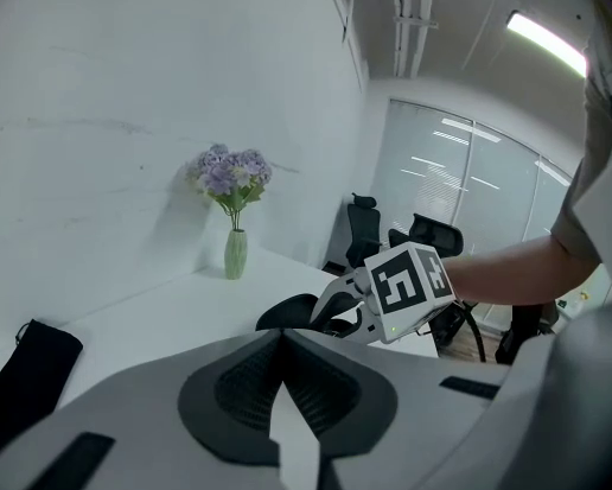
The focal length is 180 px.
| farther of point x=405, y=146 and point x=301, y=256 | Point x=405, y=146 |
| distance camera to point x=216, y=247 | 0.44 m |
| depth of point x=422, y=122 | 1.68 m |
| point x=414, y=126 to point x=422, y=122 dist | 0.12 m |
| point x=414, y=126 depth from viewpoint | 1.72 m |
